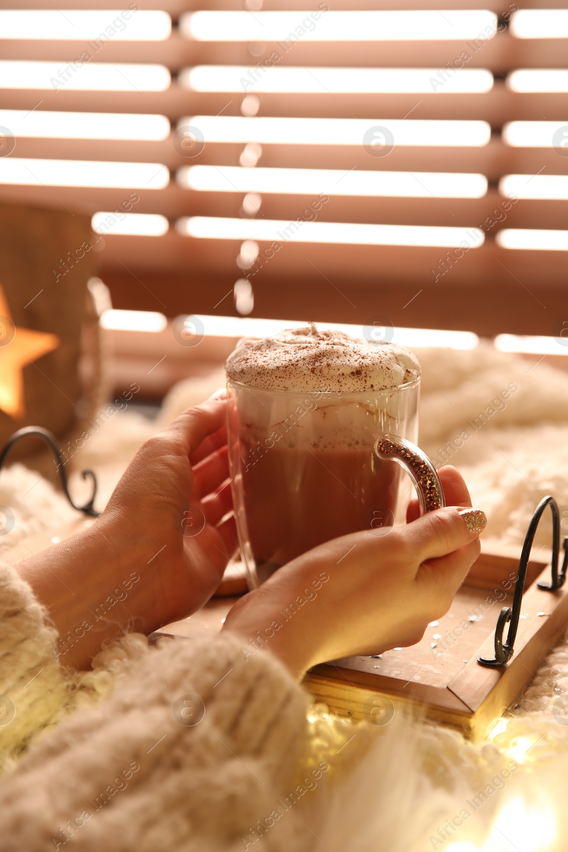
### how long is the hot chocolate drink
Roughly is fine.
Probably 115mm.

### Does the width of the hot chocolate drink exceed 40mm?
yes

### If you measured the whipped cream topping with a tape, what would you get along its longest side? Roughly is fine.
My estimate is 84mm.

